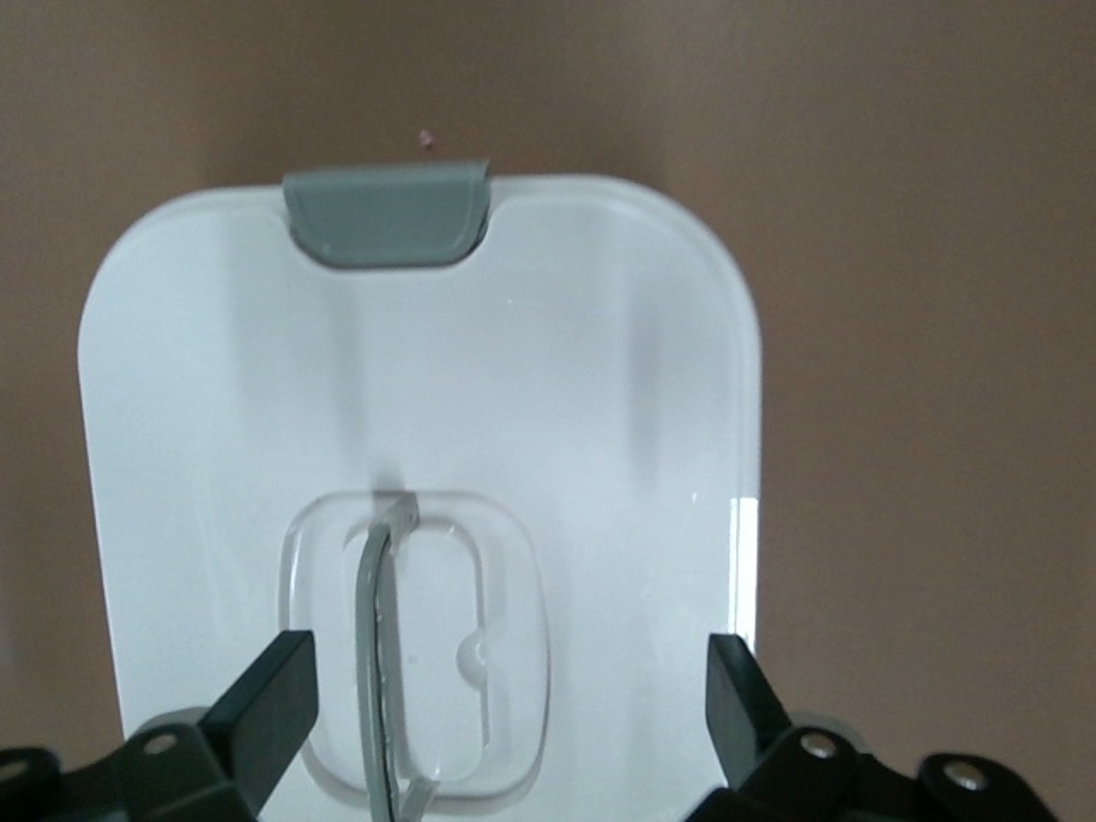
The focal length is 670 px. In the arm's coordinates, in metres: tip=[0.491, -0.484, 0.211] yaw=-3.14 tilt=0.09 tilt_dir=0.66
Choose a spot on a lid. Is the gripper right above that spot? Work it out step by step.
Lid: pixel (545, 389)
Going straight down, the gripper lands at: (537, 570)
Offset right in the picture ≈ 0.005 m
Offset up in the picture ≈ 0.064 m
Picture right, in the arm's axes = (cos(yaw), sin(yaw)) = (cos(-3.14), sin(-3.14)) = (-1.000, -0.002)
Picture up, in the arm's axes = (-sin(yaw), cos(yaw)) = (0.002, -1.000)
Move = offset right × picture right + offset up × picture up = 0.005 × (-1.000, -0.002) + 0.064 × (0.002, -1.000) = (-0.005, -0.064) m
Target = tip + move = (0.491, -0.484) + (-0.005, -0.064) = (0.486, -0.548) m
Distance to move = √((-0.005)² + (-0.064)²) = 0.064 m
Lined up (within 0.02 m)? 0.064 ≥ 0.02, so no
